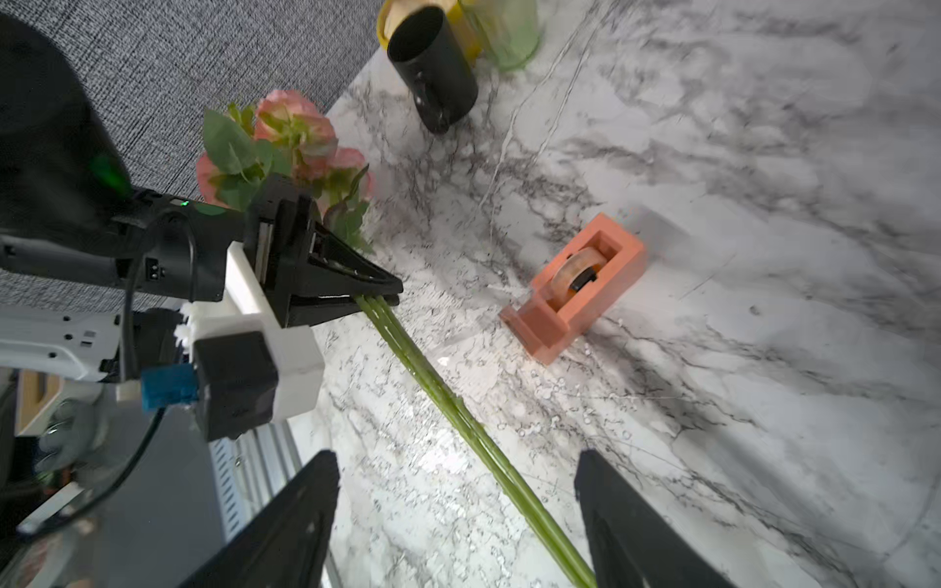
1. From the viewpoint of the camera, is the orange tape dispenser at (x=575, y=284) to the right or left of the bouquet at (x=293, y=135)?
Right.
2. Looking at this image, if the gripper moves 450 millimetres forward, will the fingertips travel beyond the bouquet at (x=293, y=135)?
Yep.
3. Compared to the bouquet at (x=293, y=135), is the orange tape dispenser at (x=575, y=284) down or up on screen?
Down.
